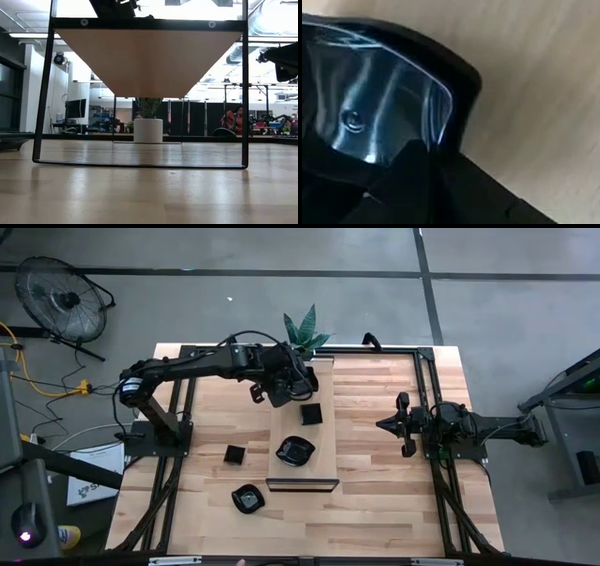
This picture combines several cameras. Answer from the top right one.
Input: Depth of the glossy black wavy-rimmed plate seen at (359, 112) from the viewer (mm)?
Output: 147 millimeters
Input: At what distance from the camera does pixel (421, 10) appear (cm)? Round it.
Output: 15 centimeters
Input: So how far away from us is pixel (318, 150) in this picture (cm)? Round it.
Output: 16 centimeters
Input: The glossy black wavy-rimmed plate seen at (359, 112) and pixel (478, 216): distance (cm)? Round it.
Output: 9 centimeters
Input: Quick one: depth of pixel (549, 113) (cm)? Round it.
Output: 14 centimeters
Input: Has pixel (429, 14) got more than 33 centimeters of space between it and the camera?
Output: nope
